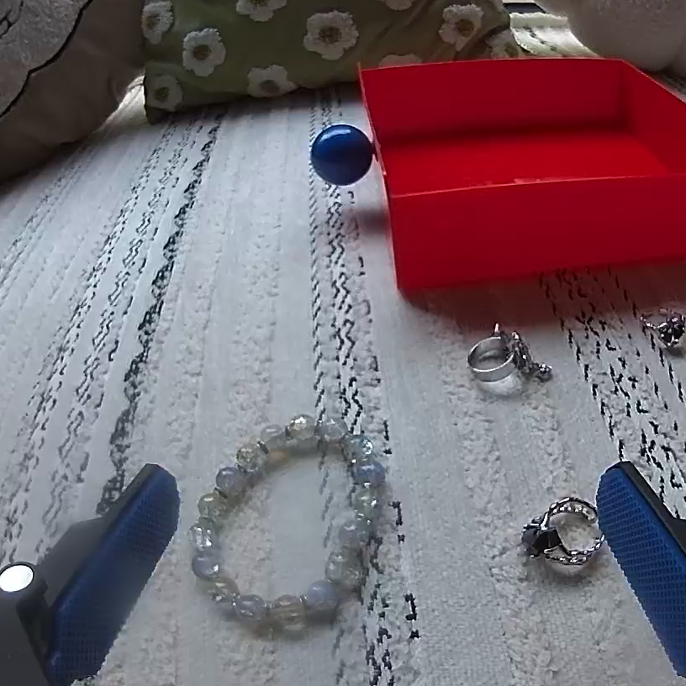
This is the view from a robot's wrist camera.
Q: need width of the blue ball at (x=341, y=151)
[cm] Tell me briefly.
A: That'd be about 3.3 centimeters.
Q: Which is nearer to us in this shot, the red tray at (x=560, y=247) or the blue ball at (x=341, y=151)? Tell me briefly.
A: The red tray, it seems.
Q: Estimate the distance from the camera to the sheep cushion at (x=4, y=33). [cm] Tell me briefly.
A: Estimated at 33.7 centimeters.
